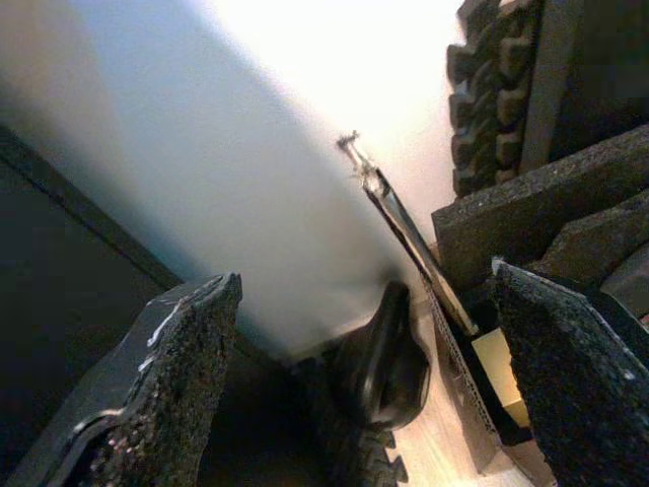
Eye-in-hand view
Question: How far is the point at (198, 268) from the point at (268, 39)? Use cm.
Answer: About 31.5 centimetres apart.

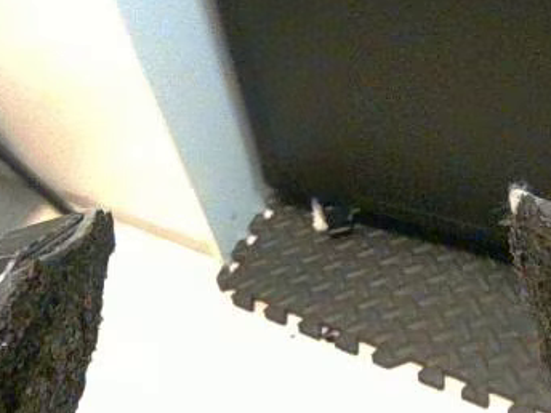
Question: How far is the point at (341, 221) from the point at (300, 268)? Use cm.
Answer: About 9.1 centimetres apart.

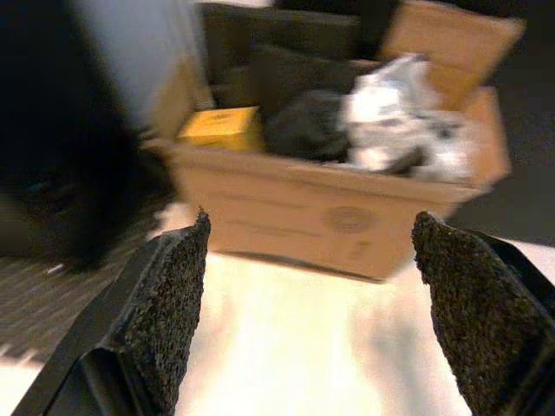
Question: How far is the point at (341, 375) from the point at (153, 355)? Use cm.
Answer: About 67.6 centimetres apart.

